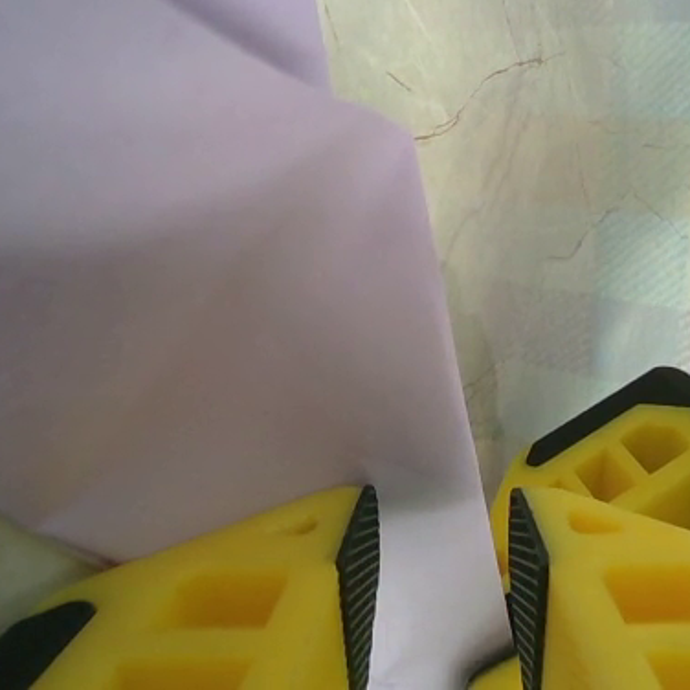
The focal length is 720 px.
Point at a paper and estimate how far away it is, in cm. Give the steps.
Position in the image: (155, 305)
Edges: (4, 510), (279, 72)
Size in pixels = √((279 − 4)² + (510 − 72)²) = 517 px
Physical size ≈ 5.1 cm
Depth = focal length × physical size / size in pixels = 720 × 5.1 / 517 = 7.1 cm
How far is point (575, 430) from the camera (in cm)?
14.6
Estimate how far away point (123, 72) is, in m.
0.066
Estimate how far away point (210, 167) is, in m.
0.074
